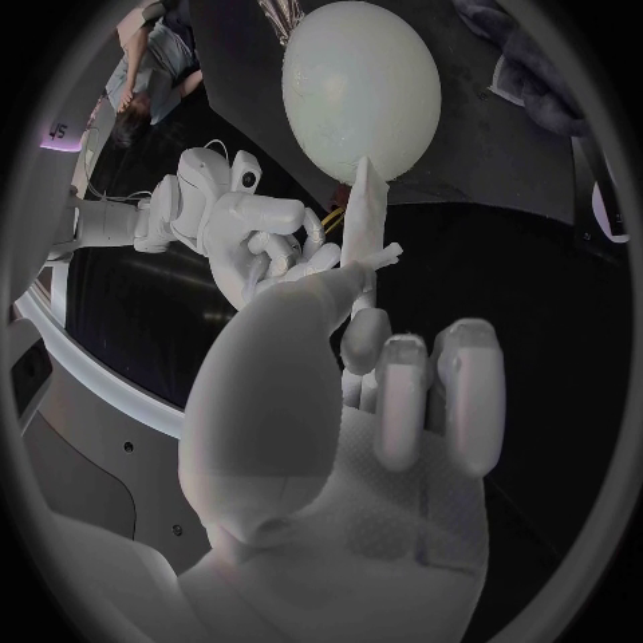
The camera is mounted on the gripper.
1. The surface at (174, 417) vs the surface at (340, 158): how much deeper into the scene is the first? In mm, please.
Approximately 750 mm.
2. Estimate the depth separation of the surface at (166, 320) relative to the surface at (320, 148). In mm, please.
Just about 705 mm.
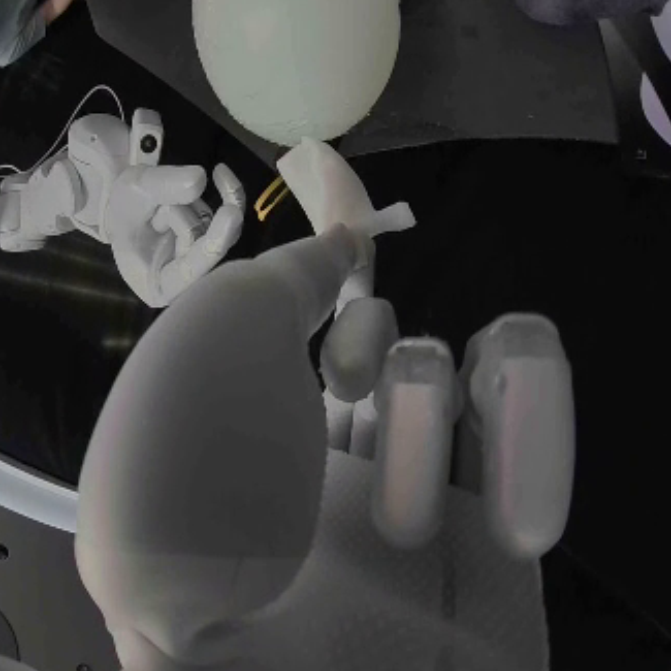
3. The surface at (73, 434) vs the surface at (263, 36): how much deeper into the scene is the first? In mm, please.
Approximately 679 mm.
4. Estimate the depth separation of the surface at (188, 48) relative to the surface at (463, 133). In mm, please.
Just about 71 mm.
